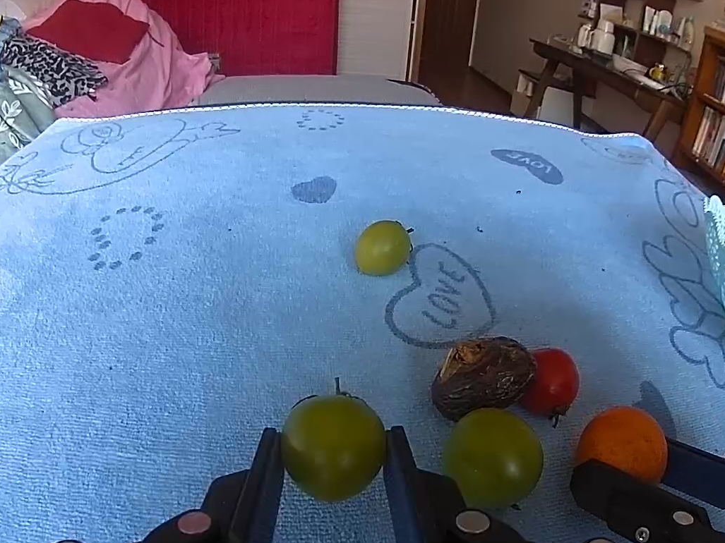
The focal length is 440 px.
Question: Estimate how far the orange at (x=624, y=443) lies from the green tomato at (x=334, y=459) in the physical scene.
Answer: 0.103 metres

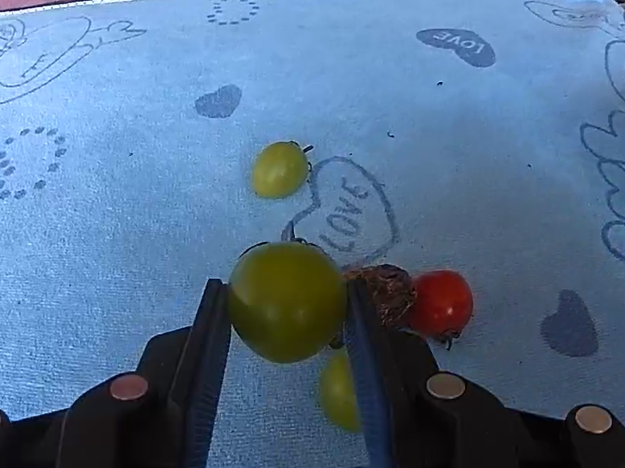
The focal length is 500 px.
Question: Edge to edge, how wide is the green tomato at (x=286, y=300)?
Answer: 0.027 metres

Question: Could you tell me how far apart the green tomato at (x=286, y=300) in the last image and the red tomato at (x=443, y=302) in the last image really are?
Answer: 0.101 metres

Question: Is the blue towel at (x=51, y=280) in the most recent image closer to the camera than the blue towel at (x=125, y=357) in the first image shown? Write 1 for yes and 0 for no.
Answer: 0

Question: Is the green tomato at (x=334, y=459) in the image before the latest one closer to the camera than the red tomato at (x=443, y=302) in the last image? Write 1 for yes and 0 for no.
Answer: 1

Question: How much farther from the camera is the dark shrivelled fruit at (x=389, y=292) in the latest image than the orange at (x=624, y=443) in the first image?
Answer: 0.052 metres

